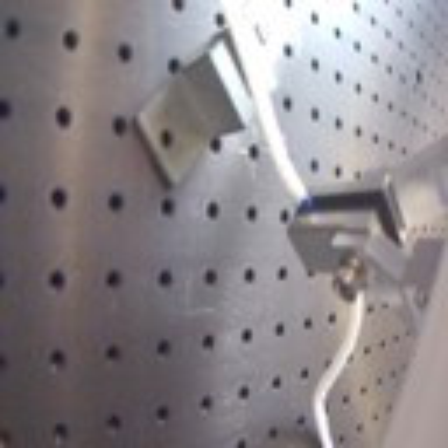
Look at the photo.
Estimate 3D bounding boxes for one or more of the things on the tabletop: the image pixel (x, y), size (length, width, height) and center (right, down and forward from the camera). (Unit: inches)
metal angle bracket: [208, 99]; [2.0, 1.2, 1.1]; [-0.4, -1.5, 6.3] in

